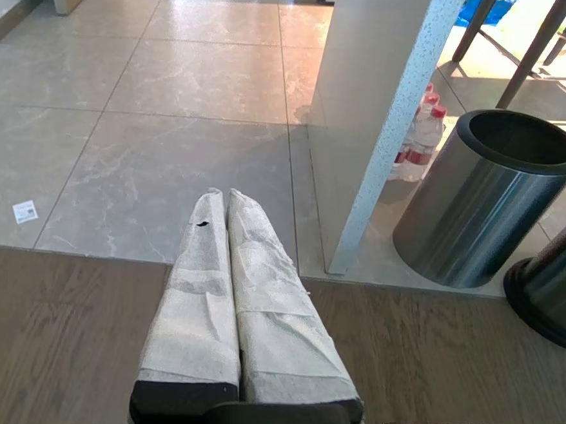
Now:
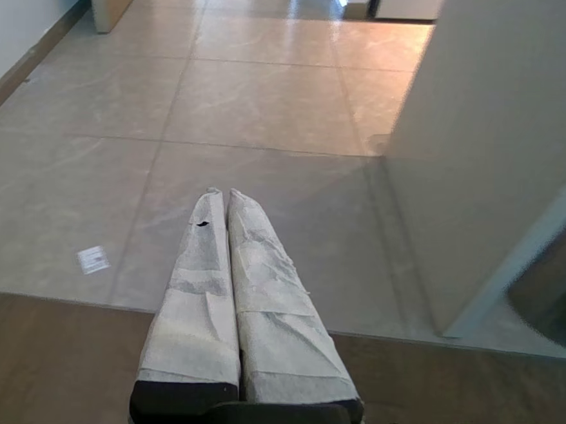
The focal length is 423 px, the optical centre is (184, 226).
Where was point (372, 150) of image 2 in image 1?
[298, 119]
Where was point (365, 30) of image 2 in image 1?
[313, 13]
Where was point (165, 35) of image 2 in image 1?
[122, 17]
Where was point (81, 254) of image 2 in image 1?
[15, 207]
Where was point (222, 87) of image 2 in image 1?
[168, 64]
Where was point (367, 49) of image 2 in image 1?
[312, 30]
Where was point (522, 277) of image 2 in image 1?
[402, 221]
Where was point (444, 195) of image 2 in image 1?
[333, 148]
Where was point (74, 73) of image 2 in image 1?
[30, 51]
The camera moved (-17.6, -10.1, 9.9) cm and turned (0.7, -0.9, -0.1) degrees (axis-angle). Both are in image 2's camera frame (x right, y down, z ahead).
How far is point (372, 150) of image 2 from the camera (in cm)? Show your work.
In image 1: (298, 119)
Lens distortion: small
With the camera's turn undone = (298, 119) rotated by (-0.7, 0.9, 0.1) degrees = (305, 124)
Disparity in x = 305 - 372 = -67 px
Pixels from centre = 305 - 184 = 121 px
Depth = (focal length × move right - pixels from centre × move ahead) / disparity = (423 × (-17.6) - 121 × 9.9) / (-67) = (-7444.8 - 1197.9) / (-67) = -8642.7 / (-67) = 129.0 cm
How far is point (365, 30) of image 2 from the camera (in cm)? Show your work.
In image 1: (313, 13)
Lens distortion: small
With the camera's turn undone = (313, 13) rotated by (-0.7, 0.9, 0.1) degrees = (320, 19)
Disparity in x = 320 - 365 = -45 px
Pixels from centre = 320 - 184 = 136 px
Depth = (focal length × move right - pixels from centre × move ahead) / disparity = (423 × (-17.6) - 136 × 9.9) / (-45) = (-7444.8 - 1346.4) / (-45) = -8791.2 / (-45) = 195.4 cm
